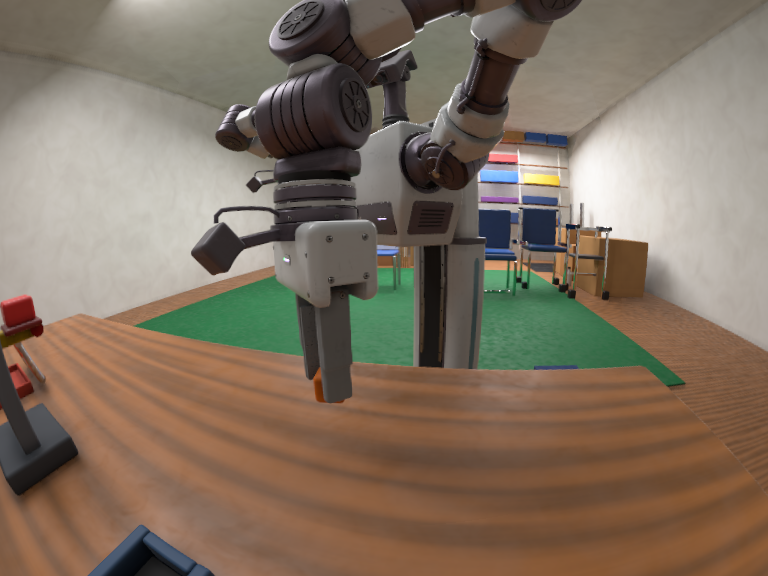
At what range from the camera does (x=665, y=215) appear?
3176mm

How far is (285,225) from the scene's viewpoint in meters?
0.19

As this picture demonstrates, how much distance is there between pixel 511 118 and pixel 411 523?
25.774ft

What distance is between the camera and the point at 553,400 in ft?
1.08

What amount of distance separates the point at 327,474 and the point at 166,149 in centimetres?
565.2

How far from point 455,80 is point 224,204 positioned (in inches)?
200.18

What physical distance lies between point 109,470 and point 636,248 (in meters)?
5.18

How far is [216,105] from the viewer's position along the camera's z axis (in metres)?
4.64

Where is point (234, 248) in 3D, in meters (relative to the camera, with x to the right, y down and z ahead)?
(-0.092, -0.024, 0.170)

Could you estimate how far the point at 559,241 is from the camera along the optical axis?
14.321 feet

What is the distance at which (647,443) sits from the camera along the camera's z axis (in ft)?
0.69

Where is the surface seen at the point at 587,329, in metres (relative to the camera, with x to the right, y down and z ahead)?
(1.946, 0.397, 2.436)

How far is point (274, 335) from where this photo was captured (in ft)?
8.46

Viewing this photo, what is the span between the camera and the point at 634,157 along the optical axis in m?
3.82

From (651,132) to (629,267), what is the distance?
2.40m

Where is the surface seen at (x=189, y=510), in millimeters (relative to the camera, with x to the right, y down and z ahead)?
(-163, 187, 169)

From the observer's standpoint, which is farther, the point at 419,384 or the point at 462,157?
the point at 462,157

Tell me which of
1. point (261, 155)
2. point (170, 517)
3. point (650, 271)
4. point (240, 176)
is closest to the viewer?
point (170, 517)

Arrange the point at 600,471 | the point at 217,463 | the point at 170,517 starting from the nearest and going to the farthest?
the point at 170,517, the point at 600,471, the point at 217,463

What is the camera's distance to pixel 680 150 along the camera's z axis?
2525mm

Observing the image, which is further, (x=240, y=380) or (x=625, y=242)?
(x=625, y=242)

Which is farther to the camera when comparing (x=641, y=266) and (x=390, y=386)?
(x=641, y=266)

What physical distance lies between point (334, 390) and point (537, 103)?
6908mm
